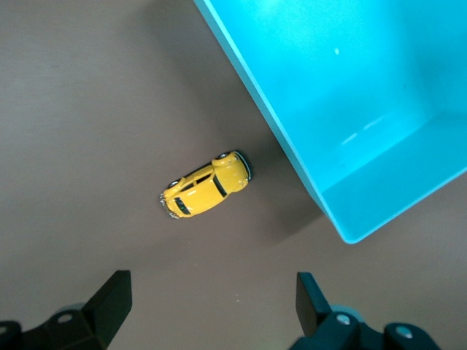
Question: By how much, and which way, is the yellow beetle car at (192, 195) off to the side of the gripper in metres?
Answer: 0.038m left or so.

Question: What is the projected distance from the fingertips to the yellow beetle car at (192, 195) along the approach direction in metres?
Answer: Roughly 0.168m.

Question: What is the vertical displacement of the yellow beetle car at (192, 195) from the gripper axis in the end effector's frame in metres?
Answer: That's 0.019m up, gripper frame.

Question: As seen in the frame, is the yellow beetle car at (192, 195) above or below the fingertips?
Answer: The yellow beetle car at (192, 195) appears above the fingertips in the frame.

